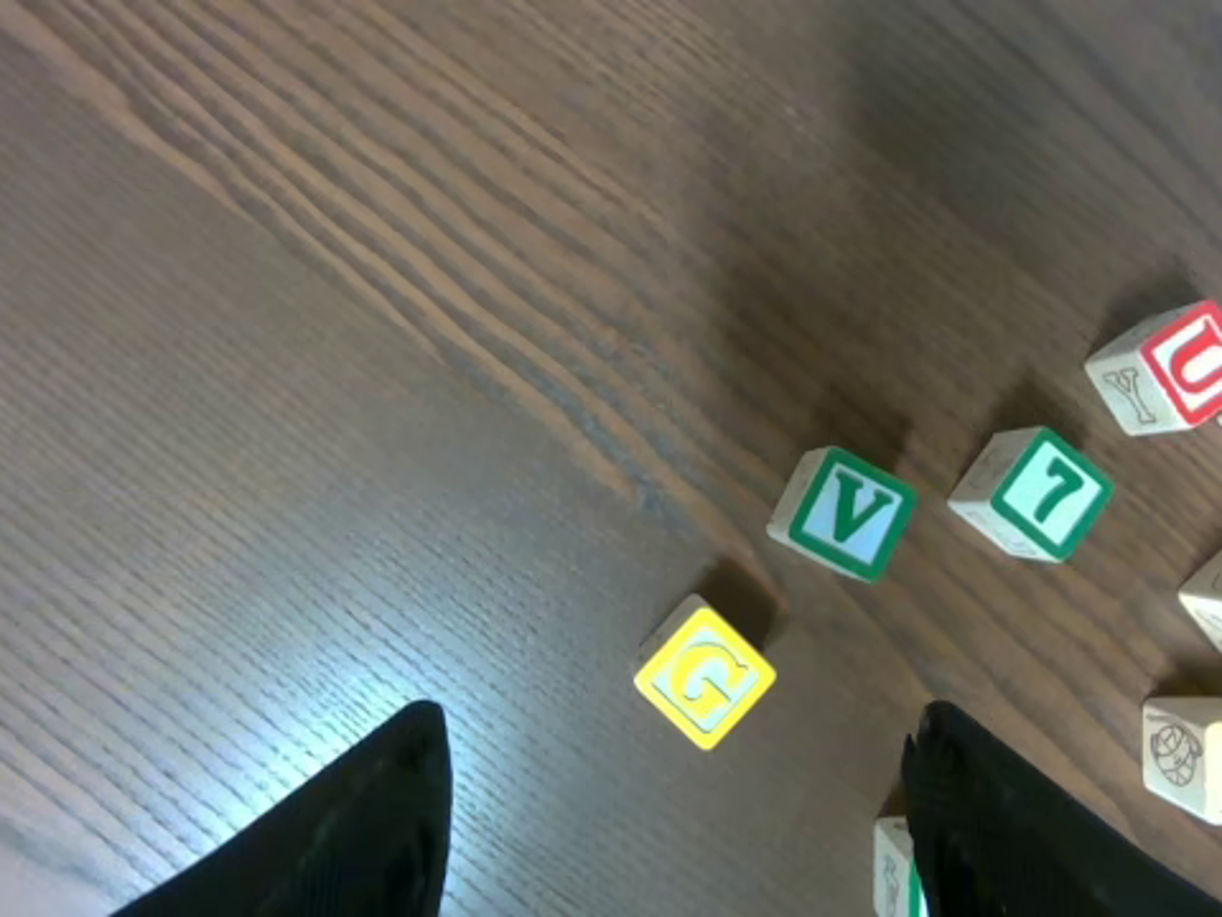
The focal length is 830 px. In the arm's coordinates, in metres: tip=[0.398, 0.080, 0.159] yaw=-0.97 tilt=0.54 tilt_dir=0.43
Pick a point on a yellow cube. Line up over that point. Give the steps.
Yellow cube: at (703, 678)
Where the gripper would land: (612, 603)
Error right in the picture ≈ 0.025 m
Error up in the picture ≈ -0.017 m
Picture right, in the arm's axes = (cos(yaw), sin(yaw)) = (cos(-0.97), sin(-0.97)) = (0.565, -0.825)
Picture up, in the arm's axes = (-sin(yaw), cos(yaw)) = (0.825, 0.565)
Move = error right × picture right + error up × picture up = 0.025 × (0.565, -0.825) + (-0.017) × (0.825, 0.565) = (0.000, -0.030) m
Target = tip + move = (0.398, 0.080) + (0.000, -0.030) = (0.398, 0.050) m
Length of the move = √(0.000² + (-0.030)²) = 0.030 m
Lined up before the move (within 0.02 m)? 0.030 ≥ 0.02, so no
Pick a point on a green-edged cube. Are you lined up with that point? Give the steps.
Green-edged cube: at (1032, 495)
Where the gripper would land: (612, 603)
Error right in the picture ≈ 0.121 m
Error up in the picture ≈ 0.036 m
Picture right, in the arm's axes = (cos(yaw), sin(yaw)) = (cos(-0.97), sin(-0.97)) = (0.565, -0.825)
Picture up, in the arm's axes = (-sin(yaw), cos(yaw)) = (0.825, 0.565)
Move = error right × picture right + error up × picture up = 0.121 × (0.565, -0.825) + 0.036 × (0.825, 0.565) = (0.098, -0.079) m
Target = tip + move = (0.398, 0.080) + (0.098, -0.079) = (0.496, 0.001) m
Length of the move = √(0.098² + (-0.079)²) = 0.126 m
Lined up (within 0.02 m)? 0.126 ≥ 0.02, so no
